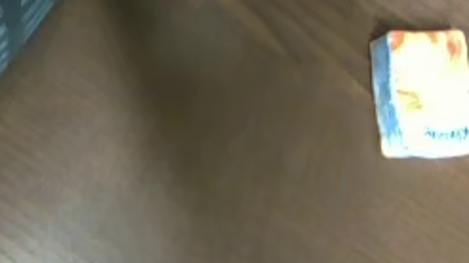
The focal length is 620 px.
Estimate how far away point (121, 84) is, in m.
0.354
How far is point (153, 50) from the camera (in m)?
0.364
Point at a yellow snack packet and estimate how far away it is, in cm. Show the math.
Location: (422, 67)
Opposite edges: (417, 31), (434, 156)
Span in pixels = √((434 − 417)² + (156 − 31)²) = 126 px
Actual span ≈ 7.4 cm
Distance = focal length × actual span / span in pixels = 620 × 7.4 / 126 = 36.4 cm
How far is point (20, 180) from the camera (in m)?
0.328
